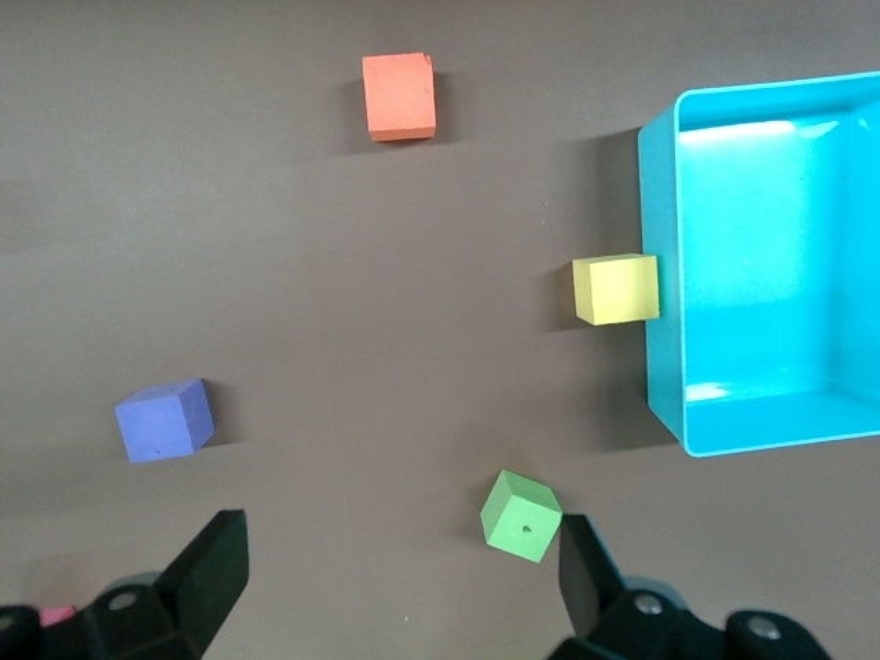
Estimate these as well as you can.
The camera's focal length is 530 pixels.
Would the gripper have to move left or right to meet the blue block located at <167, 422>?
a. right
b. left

b

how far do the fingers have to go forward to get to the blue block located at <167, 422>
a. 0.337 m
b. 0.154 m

a

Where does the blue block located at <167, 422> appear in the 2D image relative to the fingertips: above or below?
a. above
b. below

a

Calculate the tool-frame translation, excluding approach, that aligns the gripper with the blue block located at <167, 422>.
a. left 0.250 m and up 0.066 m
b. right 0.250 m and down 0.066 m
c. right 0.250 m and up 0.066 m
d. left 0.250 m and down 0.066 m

d

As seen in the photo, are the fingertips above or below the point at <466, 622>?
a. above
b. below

a

